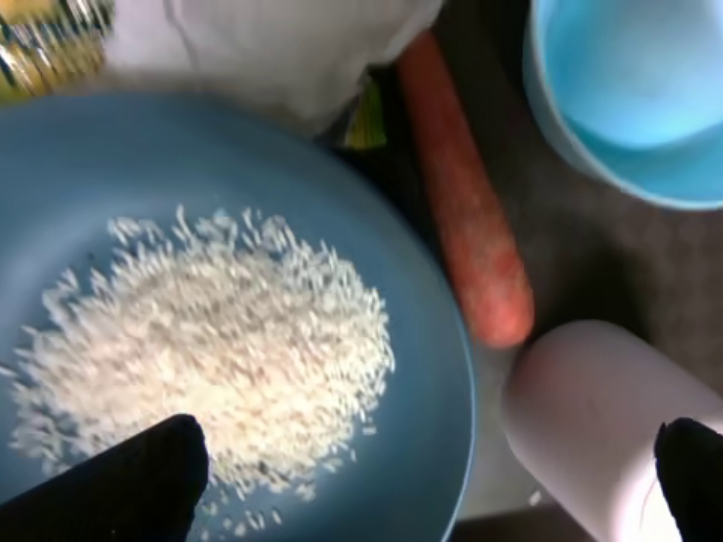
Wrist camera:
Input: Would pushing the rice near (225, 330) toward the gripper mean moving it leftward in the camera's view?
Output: no
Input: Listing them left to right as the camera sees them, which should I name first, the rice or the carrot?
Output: the rice
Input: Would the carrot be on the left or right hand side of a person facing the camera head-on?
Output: left
